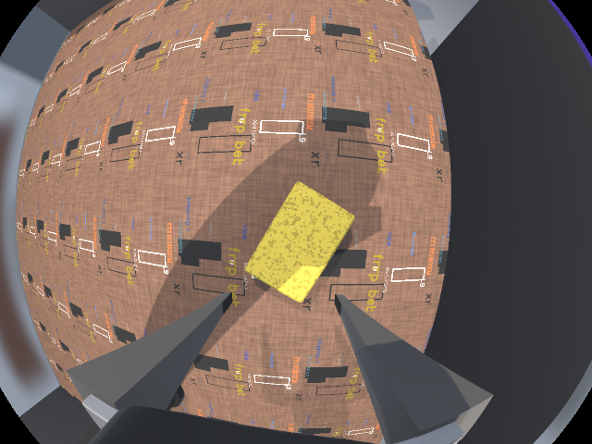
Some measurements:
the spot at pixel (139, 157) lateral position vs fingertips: Left 20.0 cm
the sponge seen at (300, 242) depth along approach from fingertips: 5.0 cm
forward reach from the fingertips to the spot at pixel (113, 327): 7.9 cm
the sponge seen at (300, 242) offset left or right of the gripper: Right 1.3 cm
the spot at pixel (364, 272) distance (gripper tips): 11.8 cm
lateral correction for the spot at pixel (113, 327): Left 29.9 cm
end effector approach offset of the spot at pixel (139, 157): 7.8 cm
